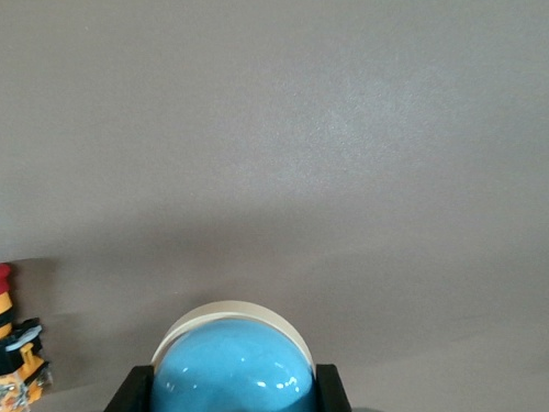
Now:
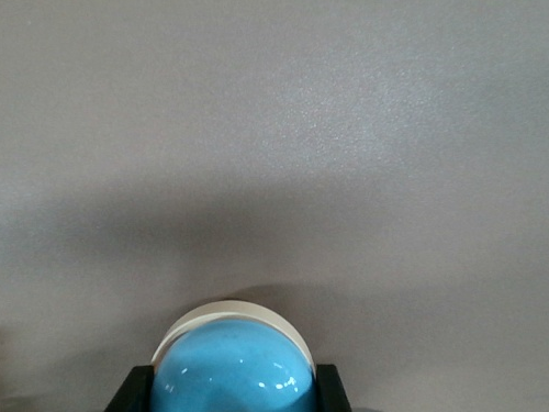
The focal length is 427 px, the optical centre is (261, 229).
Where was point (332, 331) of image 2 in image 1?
[305, 263]
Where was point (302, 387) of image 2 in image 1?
moved
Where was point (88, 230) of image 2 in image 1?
[124, 184]
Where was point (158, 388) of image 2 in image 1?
on the gripper
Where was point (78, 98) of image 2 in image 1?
[120, 86]
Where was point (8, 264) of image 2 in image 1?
[62, 209]
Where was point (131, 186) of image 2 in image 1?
[157, 151]
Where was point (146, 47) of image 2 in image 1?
[172, 50]
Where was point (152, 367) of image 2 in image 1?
on the gripper
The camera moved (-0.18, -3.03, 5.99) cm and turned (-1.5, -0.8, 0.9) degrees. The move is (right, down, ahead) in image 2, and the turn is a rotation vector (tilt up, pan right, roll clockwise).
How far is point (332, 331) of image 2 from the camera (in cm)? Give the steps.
In image 1: (305, 263)
Lens distortion: small
Without the rotation = (305, 263) rotated by (1.5, 0.8, -0.9) degrees = (311, 251)
Parallax in y = 251 − 331 = -80 px
Pixels from centre = 251 − 229 = 22 px
Depth = (focal length × move down − pixels from centre × move ahead) ÷ parallax = (427 × (-3.03) − 22 × 5.99) ÷ (-80) = (-1293.81 − 131.78) ÷ (-80) = -1425.59 ÷ (-80) = 17.8 cm
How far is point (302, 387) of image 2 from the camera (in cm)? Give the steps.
In image 1: it moved, so can't triangulate
Depth by eye ≈ 13.7 cm
